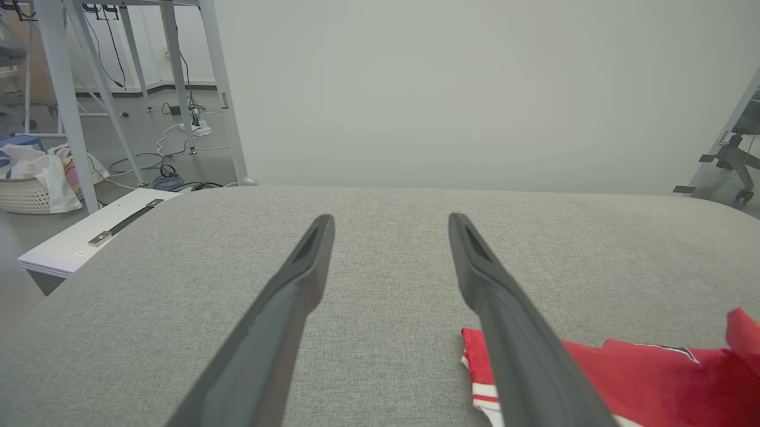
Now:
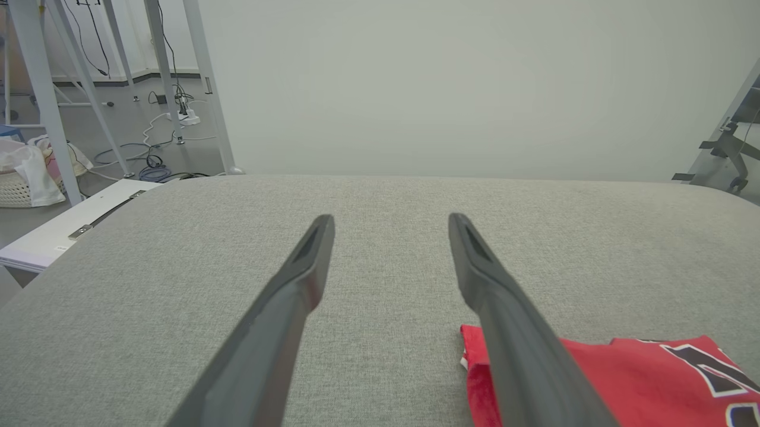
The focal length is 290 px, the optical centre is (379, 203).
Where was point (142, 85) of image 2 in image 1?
[156, 96]
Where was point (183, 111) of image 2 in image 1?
[195, 122]
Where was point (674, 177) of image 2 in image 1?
[675, 189]
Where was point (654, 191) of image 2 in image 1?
[651, 203]
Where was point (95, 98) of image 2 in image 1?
[113, 108]
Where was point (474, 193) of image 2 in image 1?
[476, 205]
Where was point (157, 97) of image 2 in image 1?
[170, 108]
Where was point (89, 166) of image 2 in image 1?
[105, 174]
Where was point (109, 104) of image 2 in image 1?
[124, 115]
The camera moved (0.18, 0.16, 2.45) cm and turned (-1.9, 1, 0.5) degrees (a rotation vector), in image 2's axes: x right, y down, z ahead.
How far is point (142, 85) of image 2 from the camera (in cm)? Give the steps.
Match in image 1: (156, 96)
Lens distortion: too large to triangulate
Depth ≈ 222.9 cm
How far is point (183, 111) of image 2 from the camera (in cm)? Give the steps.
Match in image 1: (195, 122)
Lens distortion: small
Corrected for the turn = (195, 122) rotated by (1.9, -1, -0.5) degrees = (185, 112)
Disparity in x = 185 - 183 = 2 px, too small to triangulate
Depth ≈ 172.5 cm
